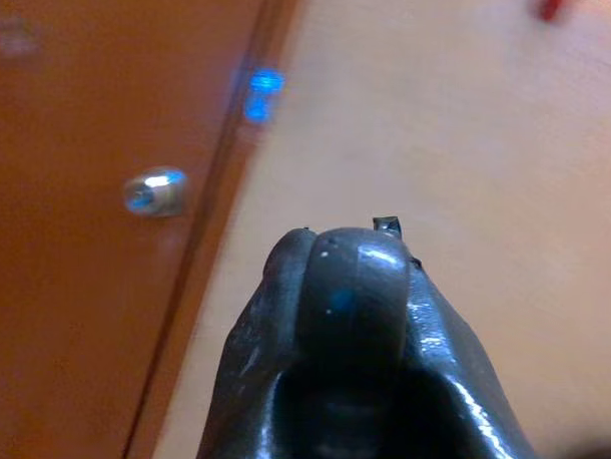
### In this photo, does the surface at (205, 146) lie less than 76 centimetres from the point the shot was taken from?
Yes

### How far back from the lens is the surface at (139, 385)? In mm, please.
571 millimetres

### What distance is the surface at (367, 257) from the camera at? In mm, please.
61 millimetres

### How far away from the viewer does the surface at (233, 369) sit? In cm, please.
6.4 centimetres

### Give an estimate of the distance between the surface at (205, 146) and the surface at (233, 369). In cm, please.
47.1 centimetres

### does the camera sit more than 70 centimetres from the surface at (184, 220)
No

